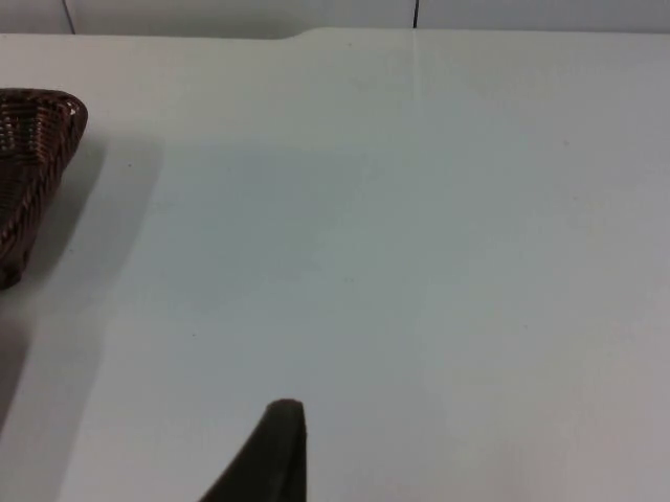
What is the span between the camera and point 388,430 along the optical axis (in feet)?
1.35

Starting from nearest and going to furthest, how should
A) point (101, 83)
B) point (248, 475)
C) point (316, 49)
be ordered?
point (248, 475)
point (101, 83)
point (316, 49)

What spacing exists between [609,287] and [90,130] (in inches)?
18.89

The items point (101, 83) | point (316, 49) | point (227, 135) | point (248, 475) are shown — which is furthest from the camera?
point (316, 49)

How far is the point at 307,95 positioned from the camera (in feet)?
2.14

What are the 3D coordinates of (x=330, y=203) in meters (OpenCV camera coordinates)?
(-0.003, -0.057, 0.548)

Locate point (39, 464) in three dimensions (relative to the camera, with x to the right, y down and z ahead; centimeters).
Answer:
(-18.2, 12.1, 39.7)

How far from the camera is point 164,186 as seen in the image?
0.56 m

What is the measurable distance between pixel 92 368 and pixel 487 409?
0.881 feet

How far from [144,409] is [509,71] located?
1.654 feet

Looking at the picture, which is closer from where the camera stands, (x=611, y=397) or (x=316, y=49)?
(x=611, y=397)

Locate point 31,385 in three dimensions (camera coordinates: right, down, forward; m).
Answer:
(-0.203, 0.078, 0.433)

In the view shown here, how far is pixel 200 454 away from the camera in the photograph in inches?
15.81

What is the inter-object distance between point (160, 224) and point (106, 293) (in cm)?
7.8

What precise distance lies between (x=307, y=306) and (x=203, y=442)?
0.409ft

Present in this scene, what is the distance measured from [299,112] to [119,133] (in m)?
0.17

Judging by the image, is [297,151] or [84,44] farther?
[84,44]

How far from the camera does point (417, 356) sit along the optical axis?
449 mm

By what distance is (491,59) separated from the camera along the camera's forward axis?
0.70 m

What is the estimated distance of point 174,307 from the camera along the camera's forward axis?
47.5 cm

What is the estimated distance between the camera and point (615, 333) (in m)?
0.46

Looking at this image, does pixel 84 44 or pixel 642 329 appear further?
pixel 84 44

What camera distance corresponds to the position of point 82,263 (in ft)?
1.65
